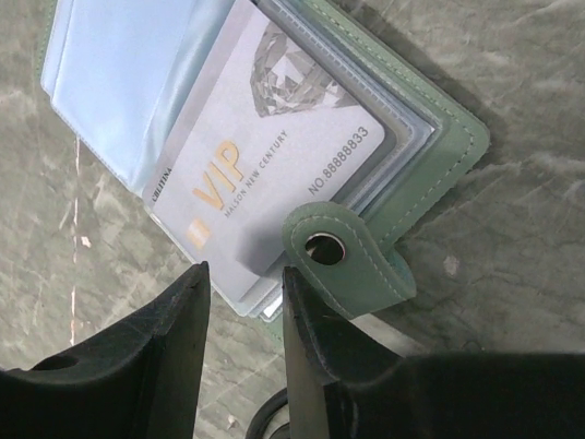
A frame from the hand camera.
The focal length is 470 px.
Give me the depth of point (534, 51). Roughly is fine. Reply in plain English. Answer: Around 10 cm.
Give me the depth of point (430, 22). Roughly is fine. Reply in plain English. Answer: Around 11 cm.
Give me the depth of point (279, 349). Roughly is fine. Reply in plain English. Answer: Around 18 cm.
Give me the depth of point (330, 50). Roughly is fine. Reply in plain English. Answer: Around 12 cm.
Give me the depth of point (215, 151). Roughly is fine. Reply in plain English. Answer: Around 15 cm.
